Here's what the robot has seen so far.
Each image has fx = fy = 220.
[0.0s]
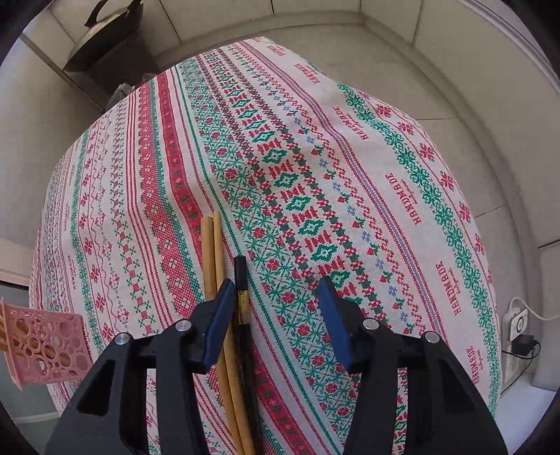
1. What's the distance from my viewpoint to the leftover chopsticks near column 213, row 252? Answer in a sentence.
That's 13.3 cm.
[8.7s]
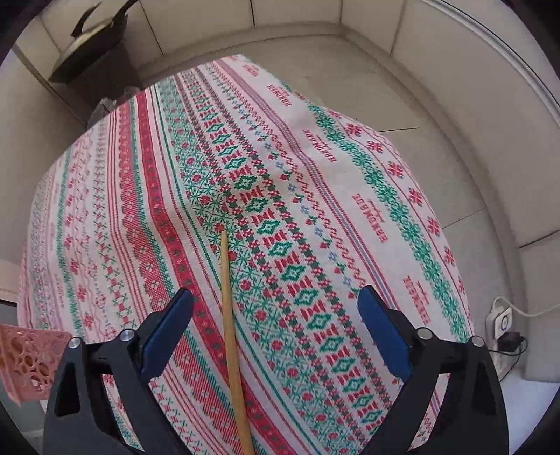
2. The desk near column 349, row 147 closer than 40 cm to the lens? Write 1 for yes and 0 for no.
1
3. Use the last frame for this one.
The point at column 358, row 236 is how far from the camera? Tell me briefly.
14.2 cm from the camera.
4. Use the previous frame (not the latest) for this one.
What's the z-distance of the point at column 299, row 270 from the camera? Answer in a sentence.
I'd estimate 12.6 cm.
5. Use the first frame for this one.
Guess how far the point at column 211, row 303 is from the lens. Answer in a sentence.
It's about 9.2 cm away.
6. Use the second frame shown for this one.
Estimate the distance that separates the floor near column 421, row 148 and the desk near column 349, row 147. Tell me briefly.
Approximately 48.4 cm.
